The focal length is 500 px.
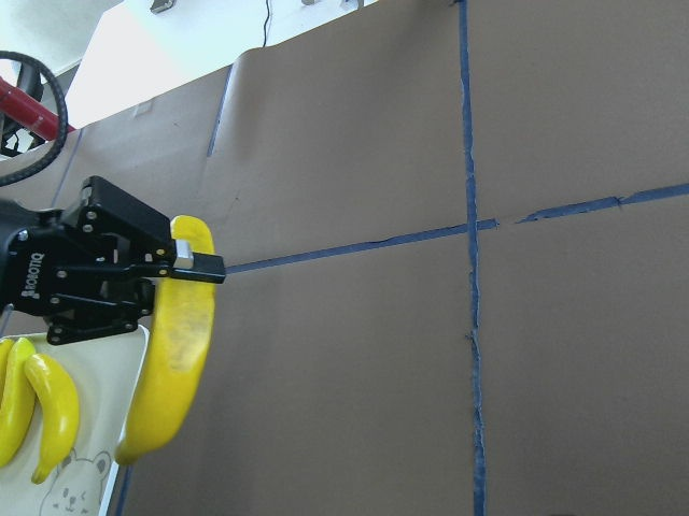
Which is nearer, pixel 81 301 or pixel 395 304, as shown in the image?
pixel 81 301

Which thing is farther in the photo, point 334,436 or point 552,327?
point 334,436

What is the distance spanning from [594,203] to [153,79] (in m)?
1.083

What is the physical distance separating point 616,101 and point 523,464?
0.338m

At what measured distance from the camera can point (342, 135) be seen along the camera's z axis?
630 mm

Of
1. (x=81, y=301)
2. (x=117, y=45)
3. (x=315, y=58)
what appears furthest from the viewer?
(x=117, y=45)

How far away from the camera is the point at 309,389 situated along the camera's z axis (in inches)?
19.48

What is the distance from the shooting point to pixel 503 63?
55.1 cm

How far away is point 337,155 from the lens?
0.619 meters

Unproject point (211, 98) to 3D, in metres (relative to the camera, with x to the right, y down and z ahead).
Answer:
(-0.223, -0.263, 0.826)

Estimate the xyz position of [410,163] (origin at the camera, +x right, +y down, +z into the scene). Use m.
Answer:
(0.072, -0.103, 0.555)

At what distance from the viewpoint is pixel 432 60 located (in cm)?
60.9

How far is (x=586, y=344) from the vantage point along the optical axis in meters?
0.389

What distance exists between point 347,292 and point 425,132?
0.204m

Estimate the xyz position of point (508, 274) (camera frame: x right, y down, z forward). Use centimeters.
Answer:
(14.5, 1.6, 44.5)

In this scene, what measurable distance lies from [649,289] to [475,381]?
0.501ft

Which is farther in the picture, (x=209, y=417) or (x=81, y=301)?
(x=209, y=417)

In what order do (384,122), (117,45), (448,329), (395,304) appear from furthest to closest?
(117,45) → (384,122) → (395,304) → (448,329)

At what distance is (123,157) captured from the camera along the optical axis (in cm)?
89.0

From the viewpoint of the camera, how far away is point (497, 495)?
14.73 inches

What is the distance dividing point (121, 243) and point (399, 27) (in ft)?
1.684

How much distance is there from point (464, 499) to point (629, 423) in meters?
0.134

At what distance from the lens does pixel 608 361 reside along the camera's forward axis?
377 mm
